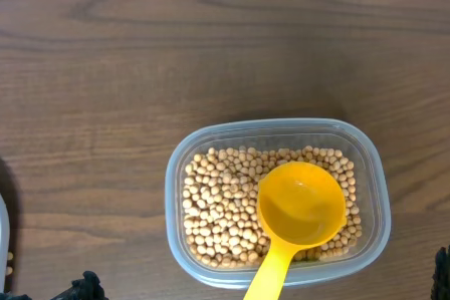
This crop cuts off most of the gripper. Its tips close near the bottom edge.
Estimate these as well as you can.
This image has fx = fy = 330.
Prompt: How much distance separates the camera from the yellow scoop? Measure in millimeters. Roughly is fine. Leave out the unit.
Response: 249

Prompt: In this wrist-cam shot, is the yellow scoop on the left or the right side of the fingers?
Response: right

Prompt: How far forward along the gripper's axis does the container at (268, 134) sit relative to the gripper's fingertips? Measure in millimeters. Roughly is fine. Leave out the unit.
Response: 175

